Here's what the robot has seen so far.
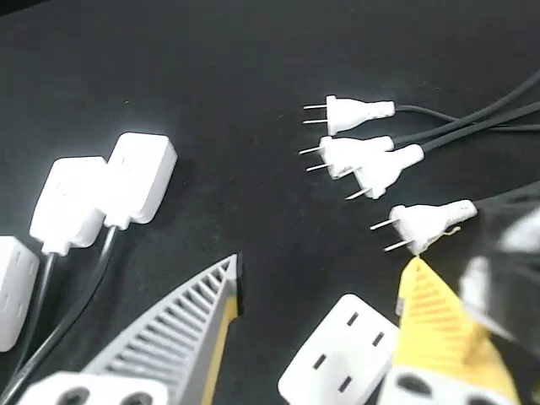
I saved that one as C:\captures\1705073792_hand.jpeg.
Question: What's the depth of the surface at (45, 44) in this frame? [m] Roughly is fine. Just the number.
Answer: 0.35

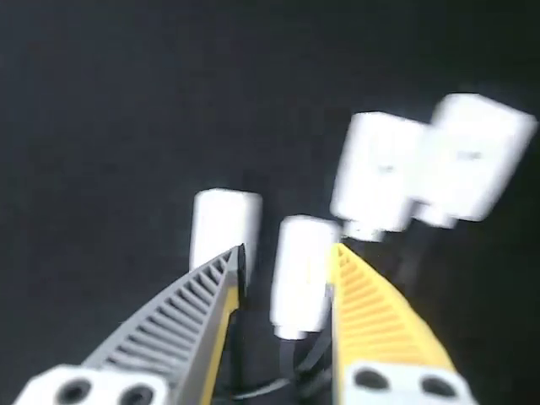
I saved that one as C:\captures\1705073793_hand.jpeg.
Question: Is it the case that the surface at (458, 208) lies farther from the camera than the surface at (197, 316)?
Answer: Yes

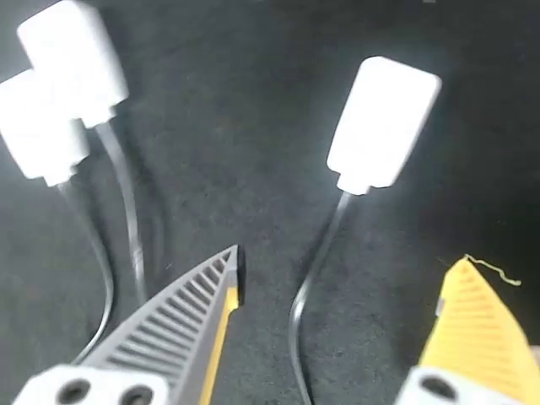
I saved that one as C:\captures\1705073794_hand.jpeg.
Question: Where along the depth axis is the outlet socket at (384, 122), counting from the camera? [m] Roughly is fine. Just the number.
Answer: 0.17

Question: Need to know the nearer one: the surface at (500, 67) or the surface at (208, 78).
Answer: surface at (500, 67)

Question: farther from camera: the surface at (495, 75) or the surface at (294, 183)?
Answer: surface at (294, 183)

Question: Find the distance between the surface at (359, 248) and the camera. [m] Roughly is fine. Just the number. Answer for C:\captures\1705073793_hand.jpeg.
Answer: 0.20

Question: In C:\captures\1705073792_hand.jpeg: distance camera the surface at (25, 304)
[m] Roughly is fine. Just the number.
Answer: 0.20

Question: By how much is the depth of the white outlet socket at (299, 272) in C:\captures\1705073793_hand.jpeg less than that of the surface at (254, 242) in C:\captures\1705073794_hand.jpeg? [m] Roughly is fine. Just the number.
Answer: 0.05

